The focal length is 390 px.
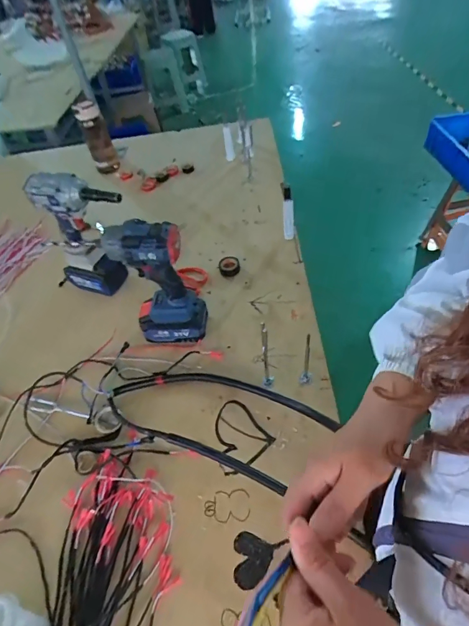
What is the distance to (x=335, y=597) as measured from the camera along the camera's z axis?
0.746ft

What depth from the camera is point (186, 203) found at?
1.058m

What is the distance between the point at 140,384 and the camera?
2.274 feet

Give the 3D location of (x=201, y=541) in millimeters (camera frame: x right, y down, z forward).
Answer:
(-45, 313, 532)

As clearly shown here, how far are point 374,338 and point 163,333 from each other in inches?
17.24

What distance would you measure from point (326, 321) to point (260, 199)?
1303mm

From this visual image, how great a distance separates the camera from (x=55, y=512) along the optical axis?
571 millimetres

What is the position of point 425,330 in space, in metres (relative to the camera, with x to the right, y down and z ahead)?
(0.168, 0.016, 0.340)

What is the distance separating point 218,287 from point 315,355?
26.9 cm

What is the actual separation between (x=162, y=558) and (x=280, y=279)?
542mm

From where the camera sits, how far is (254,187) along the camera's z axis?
107.2 centimetres

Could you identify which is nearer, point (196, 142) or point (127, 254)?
point (127, 254)

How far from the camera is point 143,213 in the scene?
1143 millimetres

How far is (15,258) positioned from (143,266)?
0.541m

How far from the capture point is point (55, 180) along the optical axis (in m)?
0.696

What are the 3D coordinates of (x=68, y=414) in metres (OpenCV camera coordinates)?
(-0.287, 0.175, 0.672)

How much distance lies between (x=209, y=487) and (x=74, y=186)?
0.553 m

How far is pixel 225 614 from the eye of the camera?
0.477 meters

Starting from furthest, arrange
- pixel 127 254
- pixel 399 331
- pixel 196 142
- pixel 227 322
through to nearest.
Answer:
pixel 196 142, pixel 227 322, pixel 127 254, pixel 399 331

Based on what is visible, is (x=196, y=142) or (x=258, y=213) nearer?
(x=258, y=213)

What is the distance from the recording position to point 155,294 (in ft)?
2.450

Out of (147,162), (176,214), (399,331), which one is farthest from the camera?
(147,162)

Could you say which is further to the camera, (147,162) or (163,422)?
(147,162)
